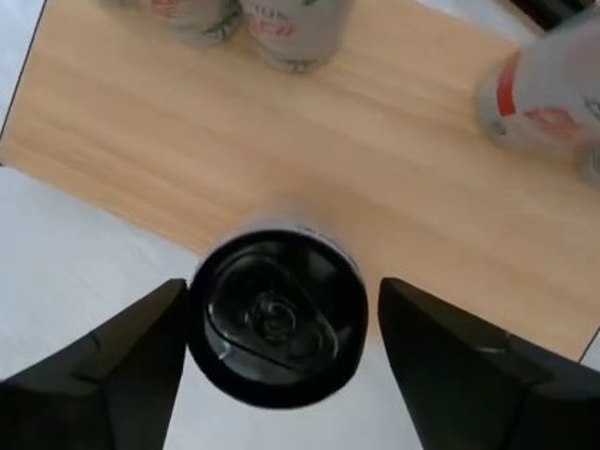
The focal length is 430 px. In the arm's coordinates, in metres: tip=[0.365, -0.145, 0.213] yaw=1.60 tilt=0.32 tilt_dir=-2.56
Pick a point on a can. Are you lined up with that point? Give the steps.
Can: pixel (278, 299)
Spot straight below the gripper: (290, 293)
Offset right in the image ≈ -0.004 m
Offset up in the image ≈ -0.002 m
Image right, in the arm's axes = (cos(yaw), sin(yaw)) = (cos(1.60), sin(1.60)) = (-0.029, 1.000)
Image up, in the arm's axes = (-sin(yaw), cos(yaw)) = (-1.000, -0.029)
Move = offset right * image right + offset up * image up = -0.004 * (-0.029, 1.000) + (-0.002) * (-1.000, -0.029) = (0.002, -0.004) m
Goal = tip + move = (0.365, -0.145) + (0.002, -0.004) = (0.367, -0.149) m
Length of the move = sqrt(0.002^2 + (-0.004)^2) = 0.004 m
Lined up (within 0.02 m)? 0.004 < 0.02, so yes
